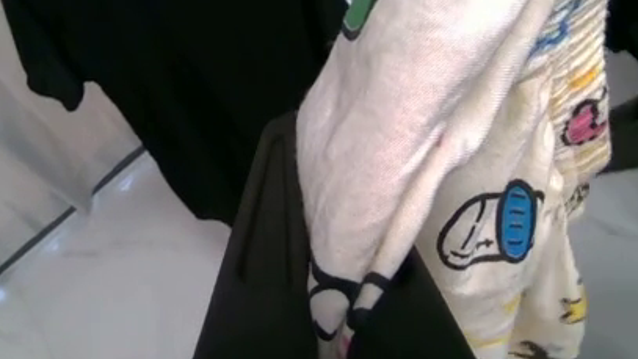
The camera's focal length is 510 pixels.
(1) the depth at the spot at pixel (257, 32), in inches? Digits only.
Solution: 25.7
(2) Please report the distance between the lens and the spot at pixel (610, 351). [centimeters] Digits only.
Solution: 109.0
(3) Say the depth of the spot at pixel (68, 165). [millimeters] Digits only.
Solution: 1516
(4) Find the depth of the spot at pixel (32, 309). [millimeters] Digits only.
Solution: 1431
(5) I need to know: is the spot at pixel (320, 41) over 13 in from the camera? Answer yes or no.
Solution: yes
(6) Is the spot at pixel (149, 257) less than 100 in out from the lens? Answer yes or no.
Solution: yes
